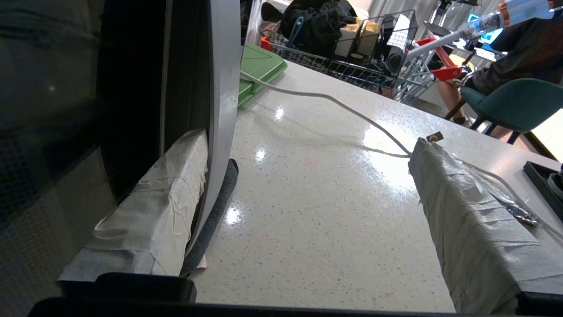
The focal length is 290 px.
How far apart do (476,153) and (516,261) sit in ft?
2.14

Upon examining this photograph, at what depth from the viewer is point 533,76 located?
1.61m

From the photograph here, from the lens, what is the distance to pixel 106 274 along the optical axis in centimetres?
6.3

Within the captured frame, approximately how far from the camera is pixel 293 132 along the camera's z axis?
0.48 m

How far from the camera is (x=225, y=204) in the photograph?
328 millimetres

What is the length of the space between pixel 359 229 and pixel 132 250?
0.33 metres

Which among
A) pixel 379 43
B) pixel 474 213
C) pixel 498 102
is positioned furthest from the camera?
pixel 498 102

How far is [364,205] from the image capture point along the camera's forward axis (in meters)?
0.39

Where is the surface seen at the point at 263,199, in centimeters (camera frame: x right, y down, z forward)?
(-2.2, 5.0, 35.4)

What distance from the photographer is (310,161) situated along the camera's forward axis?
1.425 feet

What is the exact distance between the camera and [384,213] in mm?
392

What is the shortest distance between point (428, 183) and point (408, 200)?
348 mm

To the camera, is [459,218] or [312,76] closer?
[459,218]

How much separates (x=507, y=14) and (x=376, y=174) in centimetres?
107.3

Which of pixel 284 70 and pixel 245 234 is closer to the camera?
pixel 245 234

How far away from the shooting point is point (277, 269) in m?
0.29

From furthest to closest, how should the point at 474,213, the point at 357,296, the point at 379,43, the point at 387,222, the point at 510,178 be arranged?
the point at 379,43
the point at 510,178
the point at 387,222
the point at 357,296
the point at 474,213

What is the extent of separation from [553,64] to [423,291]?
192.7 cm

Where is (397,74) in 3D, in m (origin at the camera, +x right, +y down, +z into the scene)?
(0.418, -0.301, 1.037)

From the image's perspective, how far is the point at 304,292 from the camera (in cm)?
27.5

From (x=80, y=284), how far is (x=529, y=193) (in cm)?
71.2

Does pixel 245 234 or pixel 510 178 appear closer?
pixel 245 234

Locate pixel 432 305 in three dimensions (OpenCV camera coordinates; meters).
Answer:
(0.160, 0.156, 0.303)
